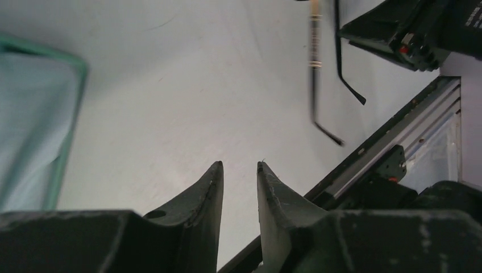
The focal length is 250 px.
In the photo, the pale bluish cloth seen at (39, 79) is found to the left of the gripper.
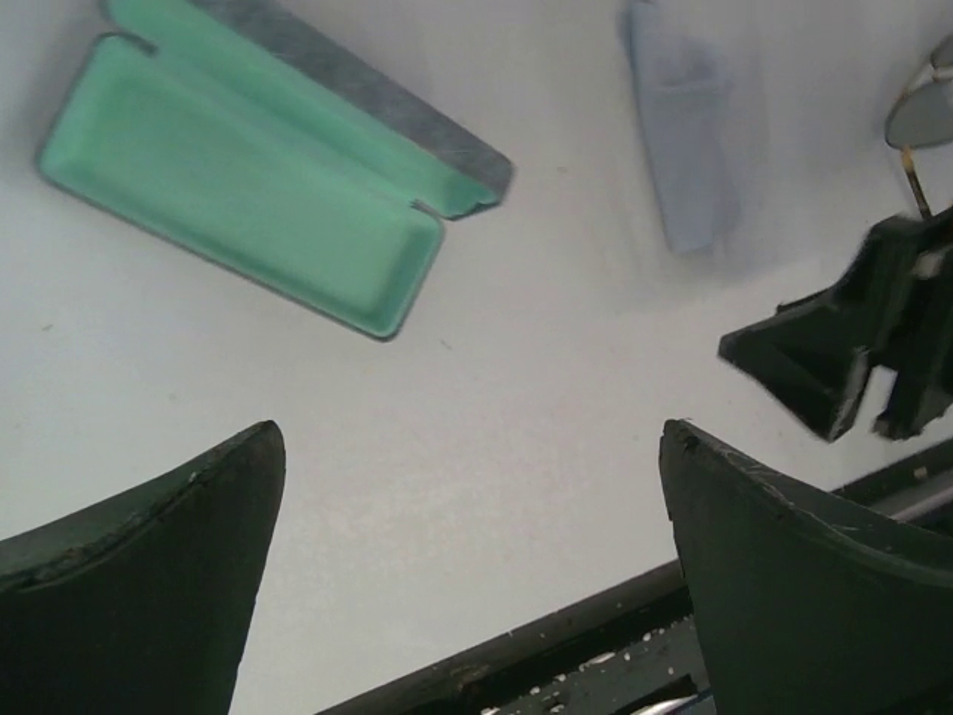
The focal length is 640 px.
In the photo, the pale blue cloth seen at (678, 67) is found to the right of the gripper.
